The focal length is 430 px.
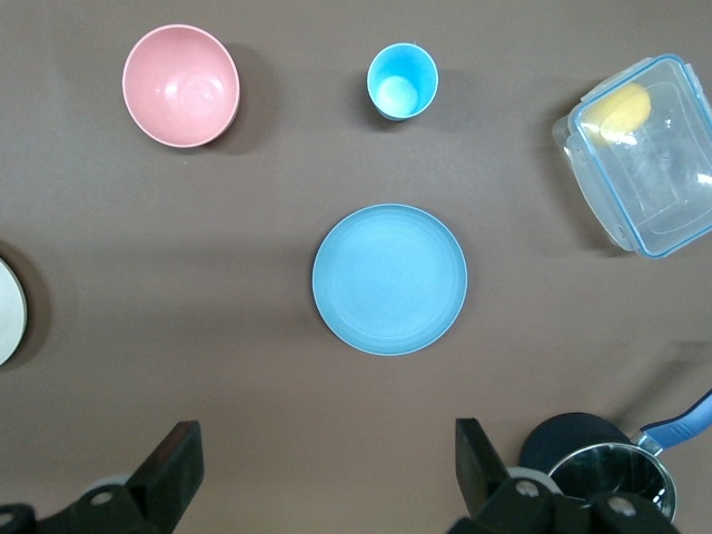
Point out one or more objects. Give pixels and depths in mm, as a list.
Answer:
- blue plate (389, 279): 577 mm

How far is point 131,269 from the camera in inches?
22.84

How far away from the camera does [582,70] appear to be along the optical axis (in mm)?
531

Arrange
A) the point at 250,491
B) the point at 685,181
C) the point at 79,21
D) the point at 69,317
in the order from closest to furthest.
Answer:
the point at 685,181 → the point at 79,21 → the point at 69,317 → the point at 250,491

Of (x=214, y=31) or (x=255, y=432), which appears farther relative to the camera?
(x=255, y=432)

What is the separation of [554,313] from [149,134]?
1.846ft

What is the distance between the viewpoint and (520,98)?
53.9 cm

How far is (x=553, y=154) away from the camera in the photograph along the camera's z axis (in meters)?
0.550

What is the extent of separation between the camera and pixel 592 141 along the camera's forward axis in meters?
0.485

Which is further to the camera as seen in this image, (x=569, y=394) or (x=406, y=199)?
(x=569, y=394)

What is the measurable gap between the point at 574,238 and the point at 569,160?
0.102m

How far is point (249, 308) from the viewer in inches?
23.06

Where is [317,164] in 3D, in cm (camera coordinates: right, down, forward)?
(-5.3, -13.5, 55.5)

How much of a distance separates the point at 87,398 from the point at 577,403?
2.289 ft

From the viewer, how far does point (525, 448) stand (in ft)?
1.995

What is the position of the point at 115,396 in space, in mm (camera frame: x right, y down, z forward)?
(-347, 182, 609)

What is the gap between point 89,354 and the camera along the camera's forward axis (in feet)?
1.965

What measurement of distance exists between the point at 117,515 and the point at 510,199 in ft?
1.800
